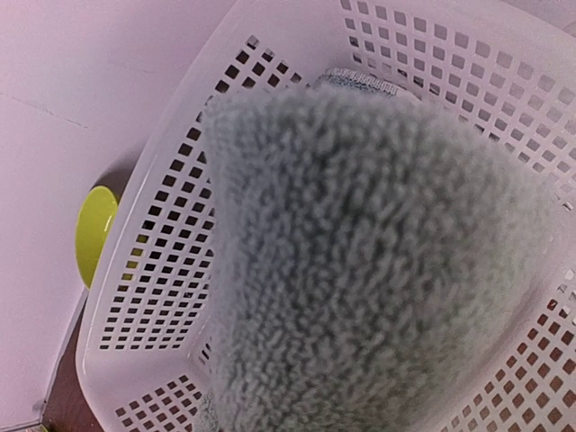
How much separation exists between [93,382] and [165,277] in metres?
0.11

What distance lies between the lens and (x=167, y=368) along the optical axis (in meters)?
0.23

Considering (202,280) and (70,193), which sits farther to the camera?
(70,193)

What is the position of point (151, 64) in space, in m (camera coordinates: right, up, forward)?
(-0.137, 0.146, 0.251)

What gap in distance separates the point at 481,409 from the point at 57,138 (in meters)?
0.40

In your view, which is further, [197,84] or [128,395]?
[128,395]

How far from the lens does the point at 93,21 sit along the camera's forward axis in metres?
0.18

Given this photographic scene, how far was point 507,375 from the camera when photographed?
0.13 metres

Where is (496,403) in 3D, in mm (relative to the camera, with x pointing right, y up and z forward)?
(116, -108, 123)

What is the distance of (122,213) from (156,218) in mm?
22

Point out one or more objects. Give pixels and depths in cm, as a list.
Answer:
- sage towel [360,270]: 5.3 cm

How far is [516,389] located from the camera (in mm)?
118

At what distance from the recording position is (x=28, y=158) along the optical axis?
217mm

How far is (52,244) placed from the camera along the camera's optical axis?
29.6 centimetres

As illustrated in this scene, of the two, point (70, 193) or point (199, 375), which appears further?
point (70, 193)

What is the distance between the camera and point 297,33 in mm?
169

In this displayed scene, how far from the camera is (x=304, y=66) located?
18.8 cm

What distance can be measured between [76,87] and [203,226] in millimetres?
183
